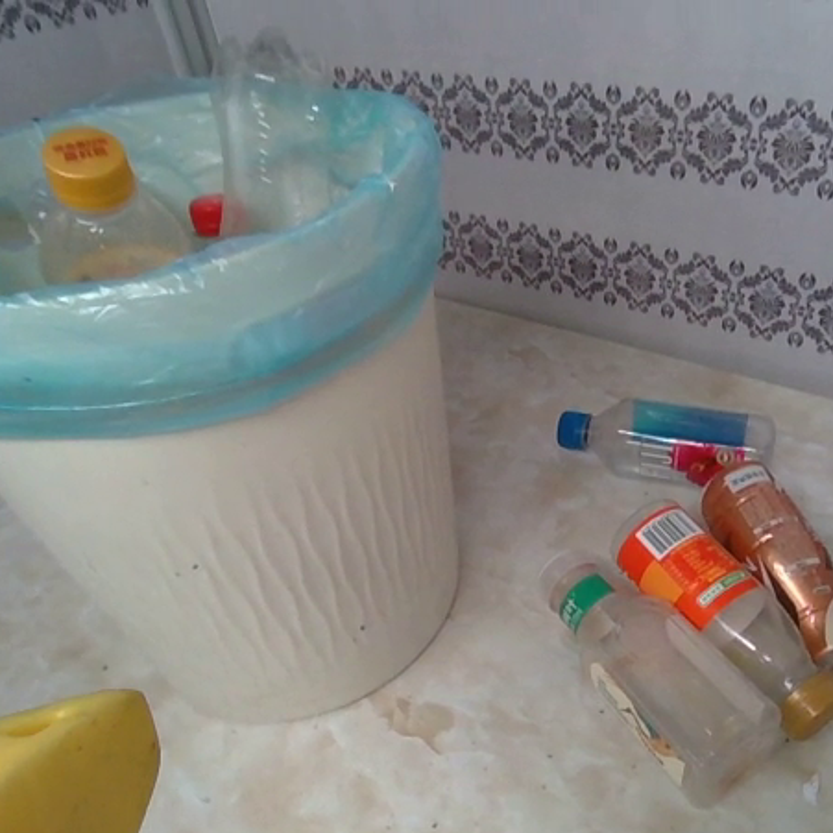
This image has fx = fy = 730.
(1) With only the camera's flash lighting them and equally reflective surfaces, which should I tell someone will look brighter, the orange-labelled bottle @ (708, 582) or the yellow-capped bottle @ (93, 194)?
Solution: The yellow-capped bottle
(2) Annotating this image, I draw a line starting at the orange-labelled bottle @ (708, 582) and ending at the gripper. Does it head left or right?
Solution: Left
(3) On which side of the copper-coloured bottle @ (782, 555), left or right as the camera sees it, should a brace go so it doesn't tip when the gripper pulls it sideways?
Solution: Left
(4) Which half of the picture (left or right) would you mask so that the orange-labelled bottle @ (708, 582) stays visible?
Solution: Left
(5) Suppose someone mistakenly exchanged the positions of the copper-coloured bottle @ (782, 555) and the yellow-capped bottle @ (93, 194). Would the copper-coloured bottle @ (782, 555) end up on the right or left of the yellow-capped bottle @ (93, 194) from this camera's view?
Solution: Left
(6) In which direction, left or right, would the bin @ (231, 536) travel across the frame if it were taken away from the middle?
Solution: Left
